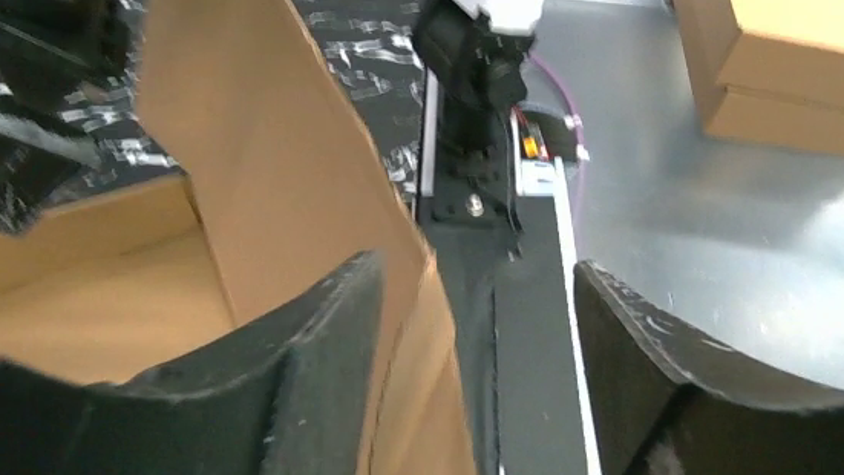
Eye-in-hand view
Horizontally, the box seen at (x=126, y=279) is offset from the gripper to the left.
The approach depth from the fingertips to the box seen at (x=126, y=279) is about 14.7cm.
